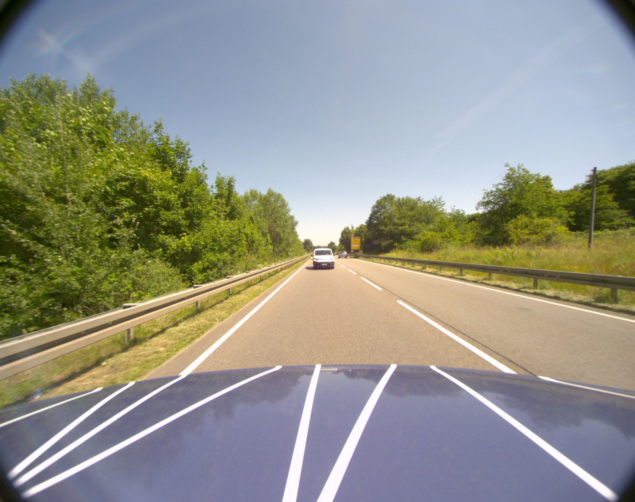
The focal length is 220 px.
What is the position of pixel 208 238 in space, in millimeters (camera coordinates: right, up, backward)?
(-5344, 705, -10775)

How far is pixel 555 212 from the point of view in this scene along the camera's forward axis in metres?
19.0

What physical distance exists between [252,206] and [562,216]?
38.4 m

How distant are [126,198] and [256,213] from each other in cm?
3012

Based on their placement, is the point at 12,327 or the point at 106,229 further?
the point at 106,229

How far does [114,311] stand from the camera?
5432mm

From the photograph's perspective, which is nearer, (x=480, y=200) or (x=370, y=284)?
(x=370, y=284)

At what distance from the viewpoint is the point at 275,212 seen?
40.3m

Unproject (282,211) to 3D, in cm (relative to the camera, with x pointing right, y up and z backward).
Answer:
(-691, 811, -4288)

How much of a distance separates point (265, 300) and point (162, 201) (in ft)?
16.8

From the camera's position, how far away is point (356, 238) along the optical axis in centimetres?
6074

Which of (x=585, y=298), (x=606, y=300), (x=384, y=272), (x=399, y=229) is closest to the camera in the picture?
(x=606, y=300)

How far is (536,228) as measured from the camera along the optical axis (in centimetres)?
1880

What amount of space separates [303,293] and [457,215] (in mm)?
31741

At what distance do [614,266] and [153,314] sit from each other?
14326mm

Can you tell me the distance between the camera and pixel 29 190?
4927mm

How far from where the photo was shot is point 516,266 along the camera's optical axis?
36.1ft

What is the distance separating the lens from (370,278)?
12.5 metres

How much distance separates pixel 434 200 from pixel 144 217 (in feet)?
124

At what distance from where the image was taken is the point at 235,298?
7830 millimetres

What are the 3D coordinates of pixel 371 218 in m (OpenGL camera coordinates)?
(10.29, 6.89, -43.44)

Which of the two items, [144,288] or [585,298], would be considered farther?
[585,298]

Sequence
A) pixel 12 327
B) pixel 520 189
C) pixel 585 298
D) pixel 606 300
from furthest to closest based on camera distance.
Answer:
pixel 520 189 → pixel 585 298 → pixel 606 300 → pixel 12 327
